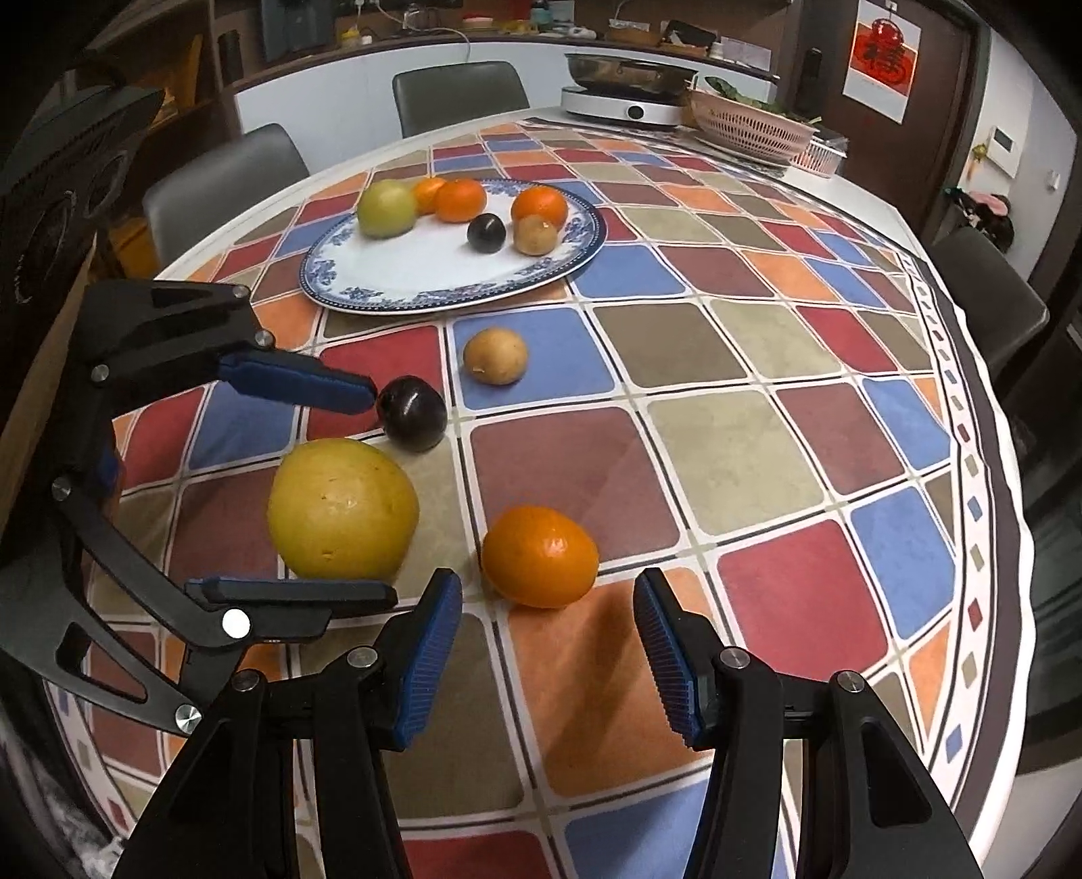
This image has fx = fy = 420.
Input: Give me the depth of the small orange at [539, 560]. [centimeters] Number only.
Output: 11.4
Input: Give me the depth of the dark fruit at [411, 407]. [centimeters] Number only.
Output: 14.7
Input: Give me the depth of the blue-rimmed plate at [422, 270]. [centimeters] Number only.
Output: 23.7
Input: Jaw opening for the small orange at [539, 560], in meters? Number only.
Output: 0.034
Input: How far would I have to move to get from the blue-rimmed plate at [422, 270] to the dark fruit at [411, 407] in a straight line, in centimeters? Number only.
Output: 13.9
